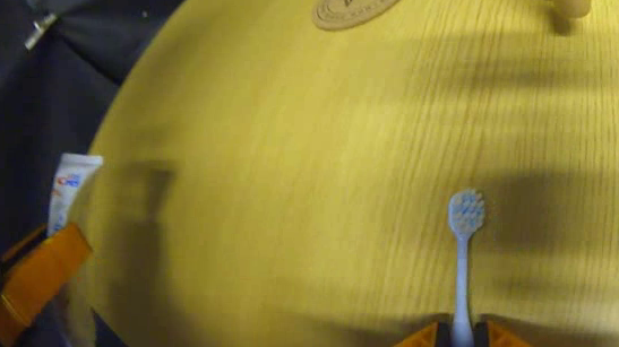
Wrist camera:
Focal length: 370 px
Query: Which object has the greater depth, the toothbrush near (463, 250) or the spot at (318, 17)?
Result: the spot at (318, 17)
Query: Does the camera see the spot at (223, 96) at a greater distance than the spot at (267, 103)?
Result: yes
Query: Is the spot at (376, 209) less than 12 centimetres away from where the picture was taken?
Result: no
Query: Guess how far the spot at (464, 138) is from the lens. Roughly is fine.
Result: 17 centimetres
